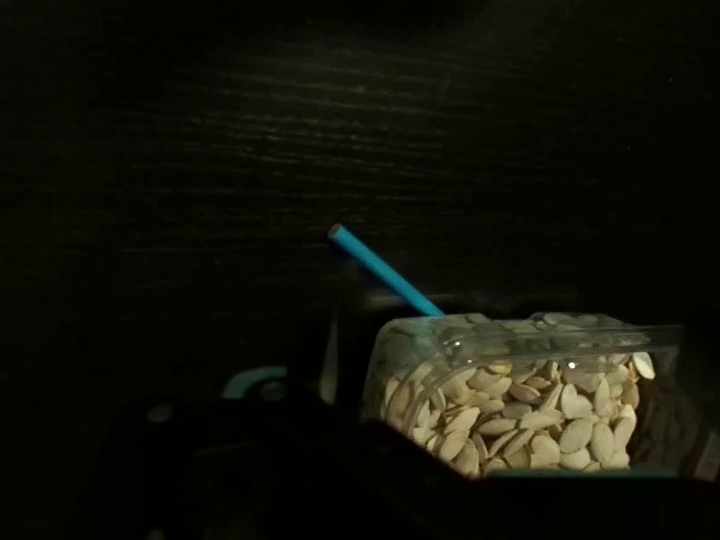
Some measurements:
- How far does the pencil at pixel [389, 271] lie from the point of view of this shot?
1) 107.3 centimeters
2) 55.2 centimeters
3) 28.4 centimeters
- 3
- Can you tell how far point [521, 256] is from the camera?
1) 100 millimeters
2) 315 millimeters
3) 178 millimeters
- 2
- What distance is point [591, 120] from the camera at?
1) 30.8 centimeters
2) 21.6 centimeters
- 1
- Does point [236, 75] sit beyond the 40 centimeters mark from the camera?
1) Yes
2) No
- 2
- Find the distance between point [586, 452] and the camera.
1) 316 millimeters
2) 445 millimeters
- 1
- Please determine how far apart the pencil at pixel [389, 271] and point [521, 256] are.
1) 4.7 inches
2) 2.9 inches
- 2
